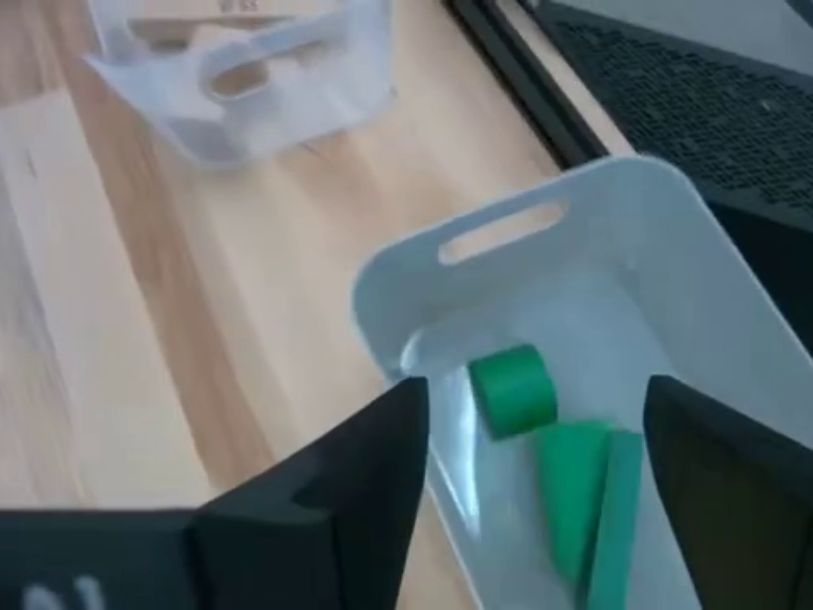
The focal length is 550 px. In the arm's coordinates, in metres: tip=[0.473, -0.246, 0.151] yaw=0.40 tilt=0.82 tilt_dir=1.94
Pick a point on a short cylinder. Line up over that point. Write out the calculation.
Short cylinder: pixel (510, 388)
Spot straight below the gripper: (497, 493)
Error right in the picture ~ 0.004 m
Error up in the picture ~ 0.038 m
Picture right, in the arm's axes = (cos(yaw), sin(yaw)) = (cos(0.40), sin(0.40)) = (0.921, 0.389)
Picture up, in the arm's axes = (-sin(yaw), cos(yaw)) = (-0.389, 0.921)
Move = error right * picture right + error up * picture up = 0.004 * (0.921, 0.389) + 0.038 * (-0.389, 0.921) = (-0.011, 0.037) m
Goal = tip + move = (0.473, -0.246) + (-0.011, 0.037) = (0.462, -0.209) m
Distance to move = sqrt((-0.011)**2 + 0.037**2) = 0.039 m
Lined up to begin with (within 0.02 m)? 0.039 >= 0.02, so no
